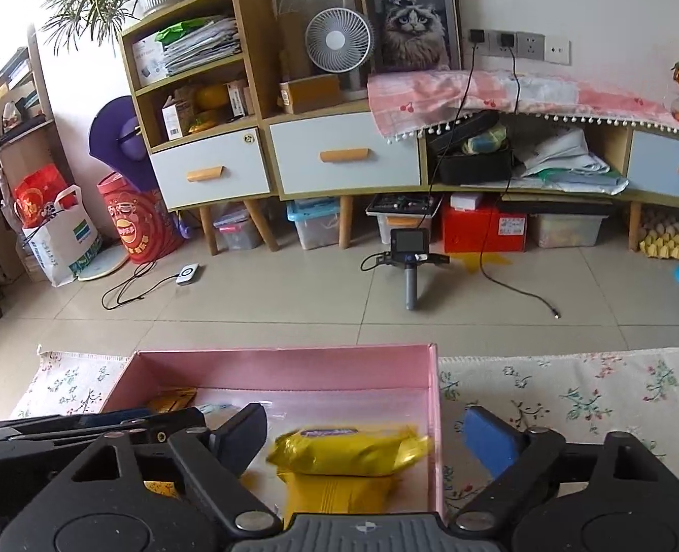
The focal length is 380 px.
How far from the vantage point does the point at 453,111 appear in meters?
0.787

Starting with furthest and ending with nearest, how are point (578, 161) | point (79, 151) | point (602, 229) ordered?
point (79, 151) > point (602, 229) > point (578, 161)

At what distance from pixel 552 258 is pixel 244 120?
2.960ft

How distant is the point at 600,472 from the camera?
0.056m

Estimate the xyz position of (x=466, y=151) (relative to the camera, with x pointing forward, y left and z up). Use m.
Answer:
(0.821, -0.290, 0.299)

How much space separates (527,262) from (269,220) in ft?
2.504

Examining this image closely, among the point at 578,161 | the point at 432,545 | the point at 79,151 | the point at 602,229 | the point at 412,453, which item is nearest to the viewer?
the point at 432,545

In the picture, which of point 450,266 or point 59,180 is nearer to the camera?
point 450,266

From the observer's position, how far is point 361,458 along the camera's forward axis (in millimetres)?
191

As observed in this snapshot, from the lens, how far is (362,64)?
0.872 metres

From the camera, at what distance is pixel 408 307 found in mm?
837

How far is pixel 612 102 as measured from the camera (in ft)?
2.255

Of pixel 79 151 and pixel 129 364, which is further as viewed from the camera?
pixel 79 151

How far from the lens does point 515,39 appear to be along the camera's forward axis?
84.7 centimetres

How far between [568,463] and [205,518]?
0.079m

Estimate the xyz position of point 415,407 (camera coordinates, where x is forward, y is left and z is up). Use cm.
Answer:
(24.9, -5.3, -9.1)

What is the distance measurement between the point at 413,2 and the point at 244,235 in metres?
0.870

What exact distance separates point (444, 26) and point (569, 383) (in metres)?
1.021

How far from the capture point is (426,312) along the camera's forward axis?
2.725ft

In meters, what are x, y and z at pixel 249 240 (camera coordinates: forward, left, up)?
(1.176, 0.286, 0.114)

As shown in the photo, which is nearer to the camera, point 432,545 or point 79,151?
point 432,545

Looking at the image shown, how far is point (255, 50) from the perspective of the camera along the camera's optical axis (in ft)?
2.675

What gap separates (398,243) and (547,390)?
607mm
